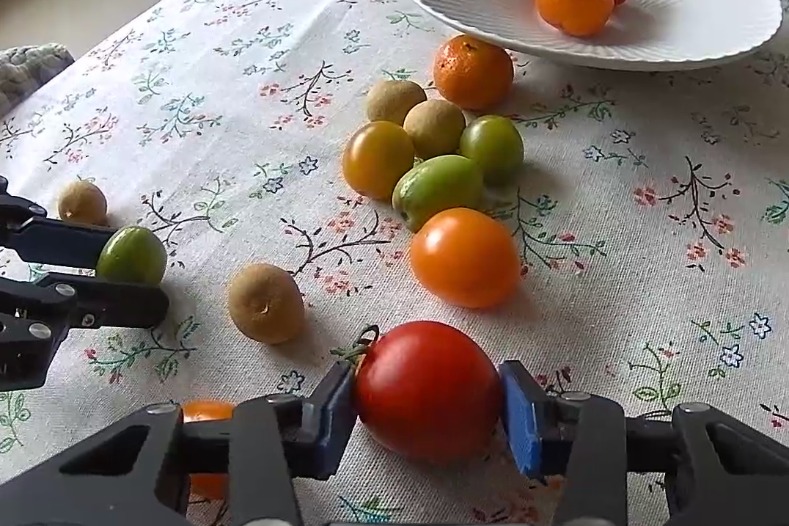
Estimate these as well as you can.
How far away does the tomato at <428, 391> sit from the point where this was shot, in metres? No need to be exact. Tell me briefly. Looks like 0.12 meters.
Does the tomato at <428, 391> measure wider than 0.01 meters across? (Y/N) Y
